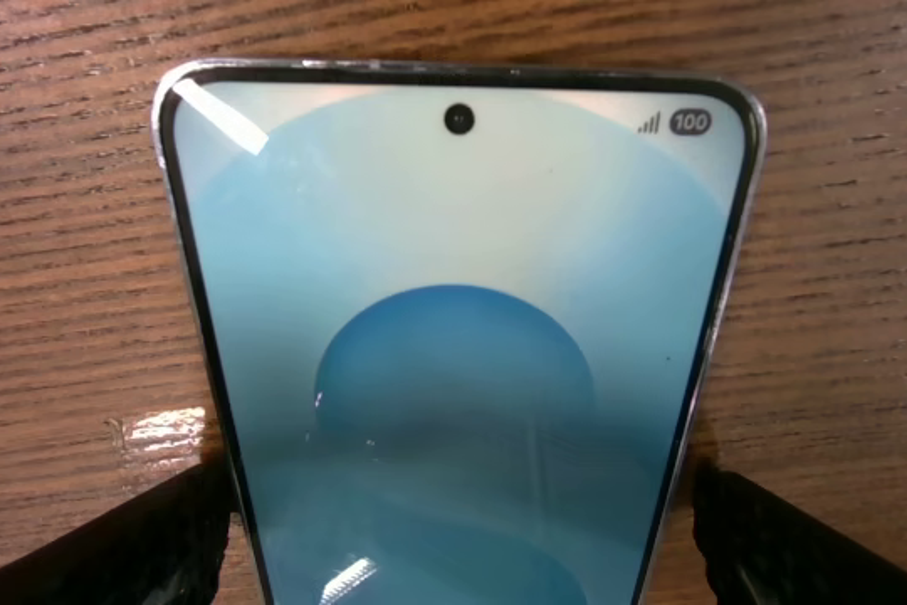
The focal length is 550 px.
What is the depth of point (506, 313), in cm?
7.4
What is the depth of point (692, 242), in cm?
7.3
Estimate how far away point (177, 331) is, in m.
0.085
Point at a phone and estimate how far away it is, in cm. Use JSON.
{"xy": [459, 224], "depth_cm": 6.8}
